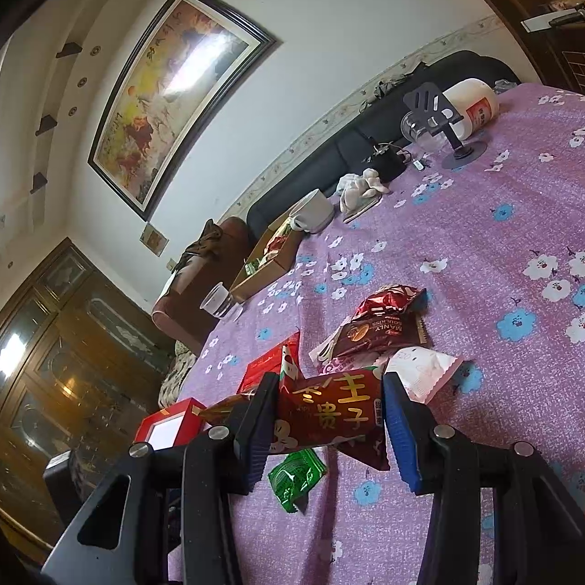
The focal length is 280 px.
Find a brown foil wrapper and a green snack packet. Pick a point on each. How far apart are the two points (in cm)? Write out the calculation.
Brown foil wrapper: at (378, 333), depth: about 20.3 cm
Green snack packet: at (297, 475), depth: about 17.1 cm
Gap across the image: about 11.5 cm
Depth gap = 20.3 - 17.1 = 3.2 cm
Straight-line distance = sqrt(gap across the image^2 + depth gap^2) = sqrt(11.5^2 + 3.2^2) = 11.9 cm
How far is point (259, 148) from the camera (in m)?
1.603
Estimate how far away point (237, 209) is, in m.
1.948
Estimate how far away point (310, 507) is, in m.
0.156
